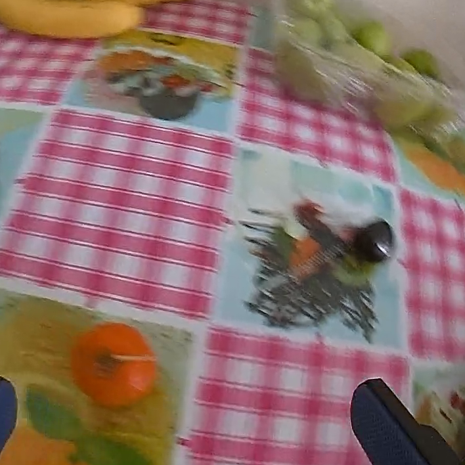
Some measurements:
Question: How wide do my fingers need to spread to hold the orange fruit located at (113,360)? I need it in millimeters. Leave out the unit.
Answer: 37

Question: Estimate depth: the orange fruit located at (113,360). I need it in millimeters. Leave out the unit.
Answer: 163

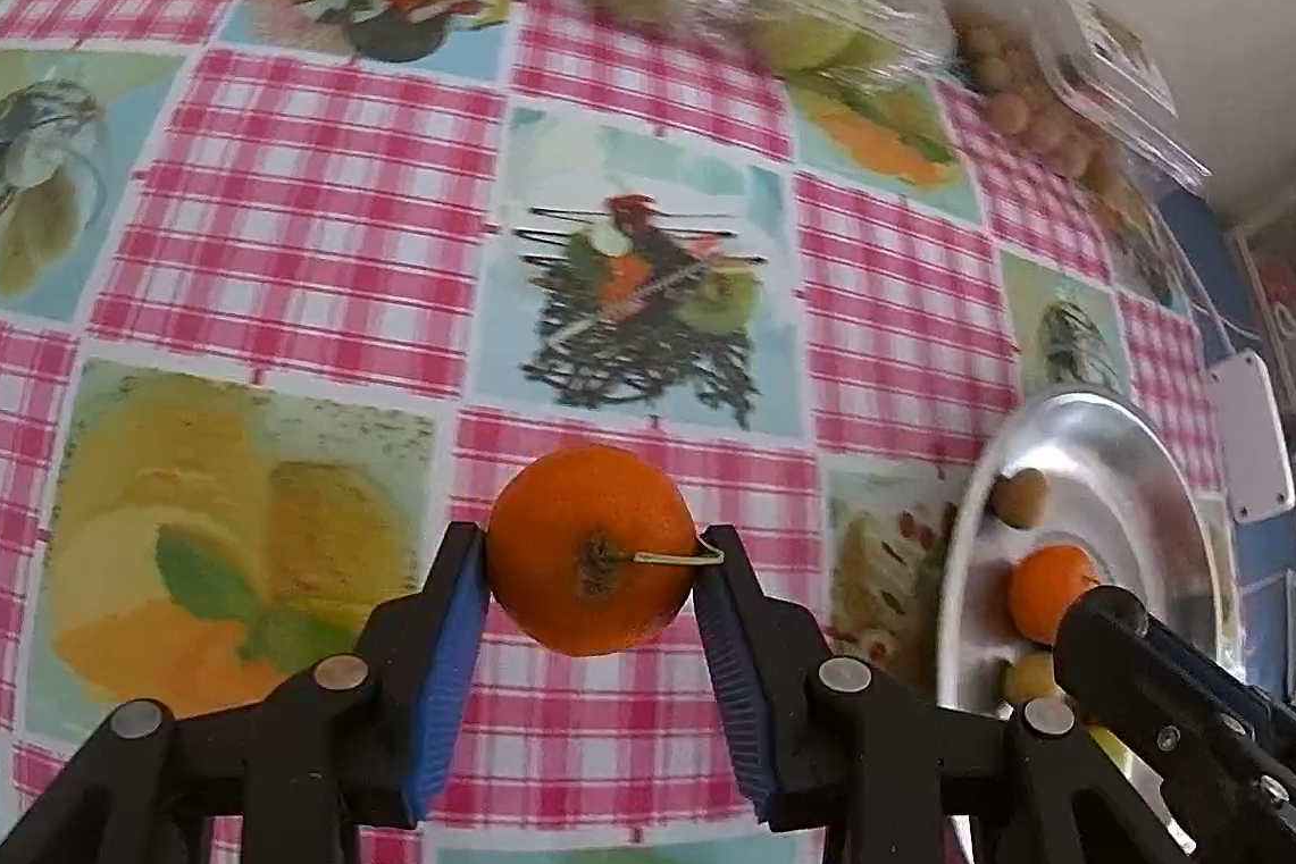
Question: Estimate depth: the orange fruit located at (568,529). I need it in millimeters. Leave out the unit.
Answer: 107

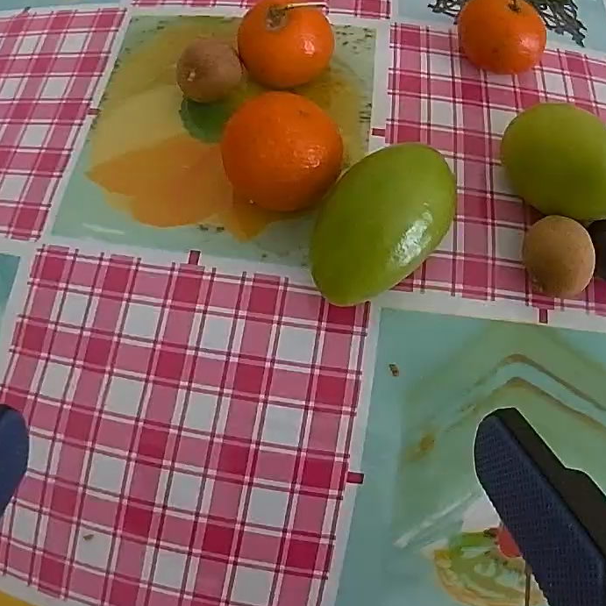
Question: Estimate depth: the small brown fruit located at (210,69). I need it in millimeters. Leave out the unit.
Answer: 196

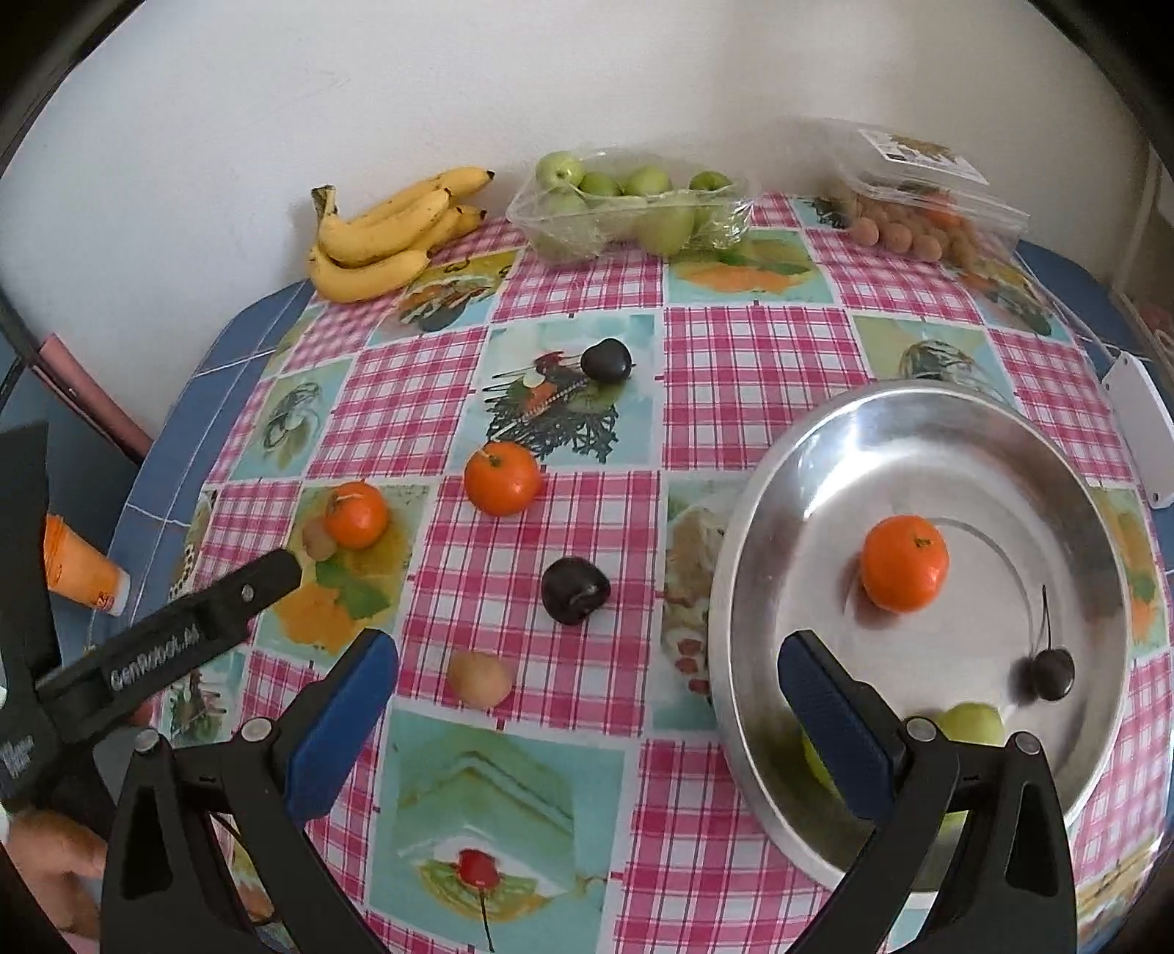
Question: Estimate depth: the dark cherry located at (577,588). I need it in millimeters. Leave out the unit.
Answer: 181

